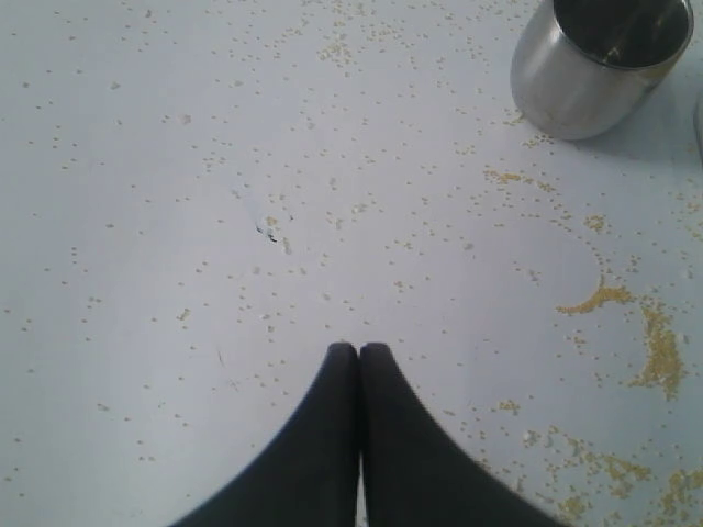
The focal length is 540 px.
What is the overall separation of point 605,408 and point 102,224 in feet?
0.909

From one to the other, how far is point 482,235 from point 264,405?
145 millimetres

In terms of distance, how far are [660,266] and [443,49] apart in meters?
0.176

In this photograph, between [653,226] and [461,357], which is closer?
[461,357]

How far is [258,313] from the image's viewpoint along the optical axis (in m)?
0.281

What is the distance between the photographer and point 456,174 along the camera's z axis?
30.8 cm

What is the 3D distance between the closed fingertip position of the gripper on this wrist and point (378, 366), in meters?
0.019

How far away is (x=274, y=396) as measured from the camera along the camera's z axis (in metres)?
0.268

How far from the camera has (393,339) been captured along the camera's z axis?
0.911 feet

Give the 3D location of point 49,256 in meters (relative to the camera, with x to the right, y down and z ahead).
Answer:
(-0.159, 0.009, 0.290)

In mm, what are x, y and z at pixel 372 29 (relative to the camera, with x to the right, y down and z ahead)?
(14, -132, 340)

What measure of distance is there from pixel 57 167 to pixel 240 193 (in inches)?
4.07

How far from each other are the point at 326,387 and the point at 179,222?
22.4 cm

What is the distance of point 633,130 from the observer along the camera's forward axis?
1.043 ft

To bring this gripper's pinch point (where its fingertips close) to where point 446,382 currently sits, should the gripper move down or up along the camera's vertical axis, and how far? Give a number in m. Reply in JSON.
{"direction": "down", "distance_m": 0.040}

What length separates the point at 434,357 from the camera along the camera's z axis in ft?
0.903

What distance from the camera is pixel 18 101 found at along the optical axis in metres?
0.319

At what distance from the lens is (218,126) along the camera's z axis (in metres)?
0.316

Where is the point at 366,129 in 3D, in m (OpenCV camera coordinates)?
(0.009, -0.065, 0.317)

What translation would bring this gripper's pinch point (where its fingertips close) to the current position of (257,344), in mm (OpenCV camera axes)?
(-49, 22, 157)

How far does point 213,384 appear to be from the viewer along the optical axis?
270 mm

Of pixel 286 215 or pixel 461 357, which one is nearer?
pixel 461 357

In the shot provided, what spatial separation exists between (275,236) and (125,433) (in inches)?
4.74

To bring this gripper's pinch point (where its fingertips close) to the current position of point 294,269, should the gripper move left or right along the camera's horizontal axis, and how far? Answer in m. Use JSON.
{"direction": "left", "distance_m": 0.031}
